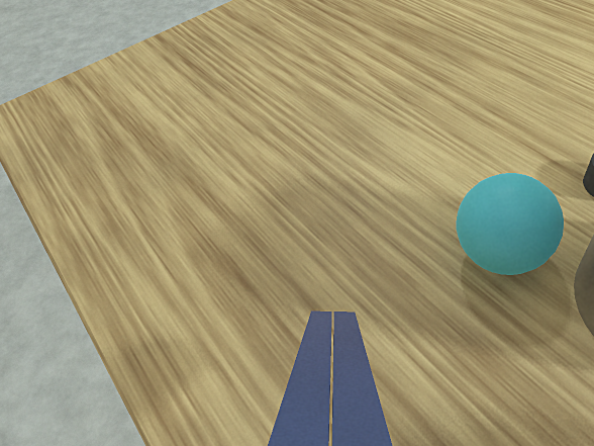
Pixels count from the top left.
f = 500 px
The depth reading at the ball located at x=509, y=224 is 183 mm.
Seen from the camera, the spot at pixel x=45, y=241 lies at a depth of 272 mm.
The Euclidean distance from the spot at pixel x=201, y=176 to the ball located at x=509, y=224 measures 171 mm.
